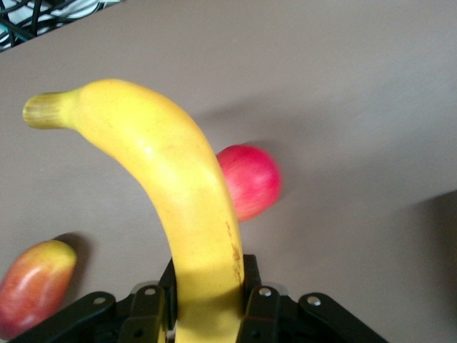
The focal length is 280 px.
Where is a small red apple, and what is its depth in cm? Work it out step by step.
Location: (251, 171)
Opposite edges: (241, 144), (264, 210)
Apparent size = √((264 - 241)² + (210 - 144)²) = 70 px
Actual size ≈ 6.5 cm
Distance = focal length · actual size / apparent size = 280 · 6.5 / 70 = 26.0 cm
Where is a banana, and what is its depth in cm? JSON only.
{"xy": [129, 121], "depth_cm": 11.3}
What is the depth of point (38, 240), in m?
0.337
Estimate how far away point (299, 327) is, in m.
0.106
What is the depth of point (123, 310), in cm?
11.2
